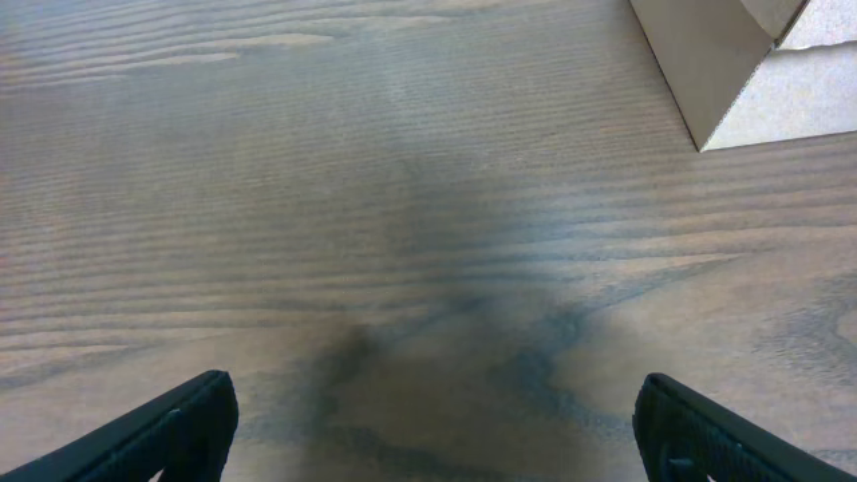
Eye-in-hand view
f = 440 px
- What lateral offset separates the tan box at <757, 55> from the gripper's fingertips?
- 12 cm to the right
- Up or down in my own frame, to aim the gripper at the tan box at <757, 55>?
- up
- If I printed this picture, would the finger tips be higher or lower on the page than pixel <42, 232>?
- lower
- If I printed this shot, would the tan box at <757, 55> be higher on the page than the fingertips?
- yes
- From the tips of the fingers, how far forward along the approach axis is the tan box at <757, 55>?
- 10 cm
